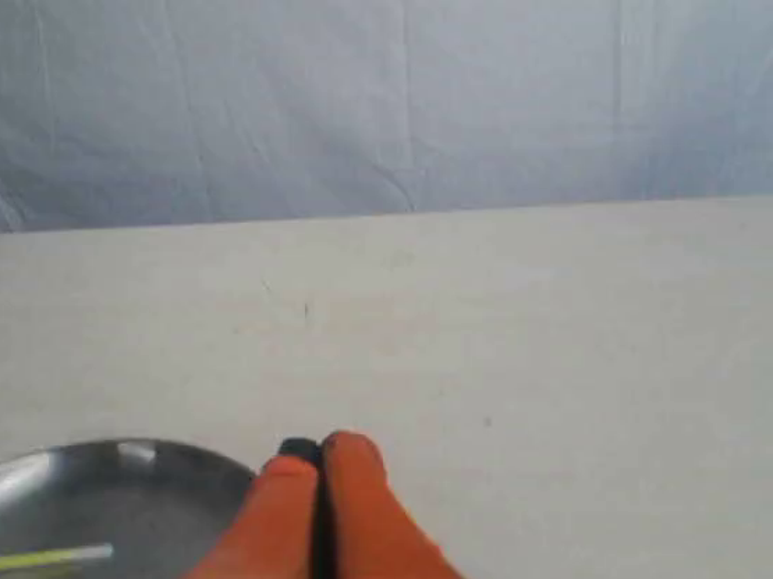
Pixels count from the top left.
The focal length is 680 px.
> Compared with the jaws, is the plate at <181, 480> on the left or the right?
Left.
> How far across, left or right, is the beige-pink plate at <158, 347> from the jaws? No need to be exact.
I can't spot any beige-pink plate.
